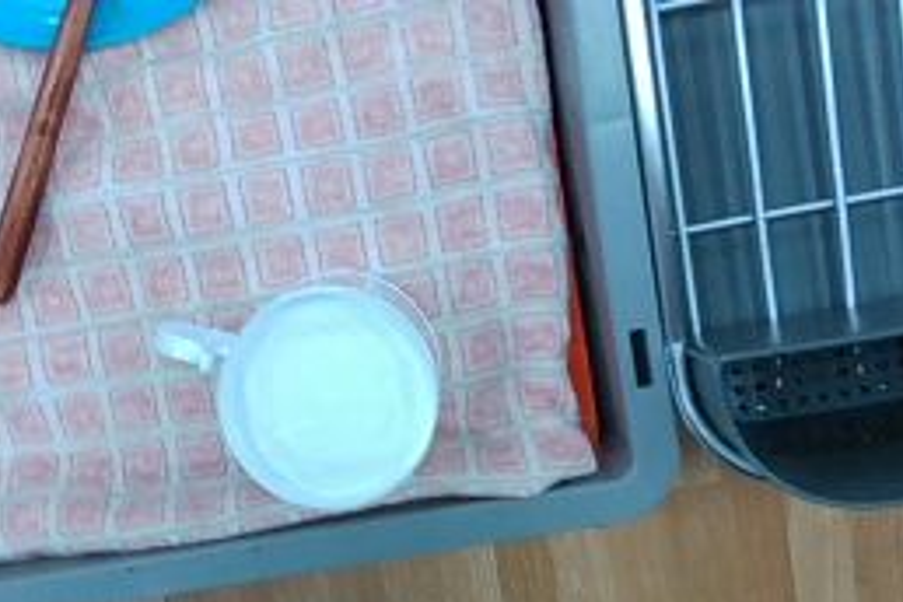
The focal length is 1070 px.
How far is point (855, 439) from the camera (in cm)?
42.0
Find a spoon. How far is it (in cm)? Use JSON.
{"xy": [40, 159], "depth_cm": 37.6}
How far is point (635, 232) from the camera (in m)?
0.355
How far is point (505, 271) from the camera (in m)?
0.381
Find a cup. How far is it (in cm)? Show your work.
Position in the image: (330, 390)
Opposite edges: (283, 296), (342, 512)
Size in pixels = √((342 - 283)² + (512 - 296)²) = 224 px
Real size ≈ 6.7 cm
Depth = focal length × real size / size in pixels = 1070 × 6.7 / 224 = 32.0 cm
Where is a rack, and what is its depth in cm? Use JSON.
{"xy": [761, 141], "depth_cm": 42.8}
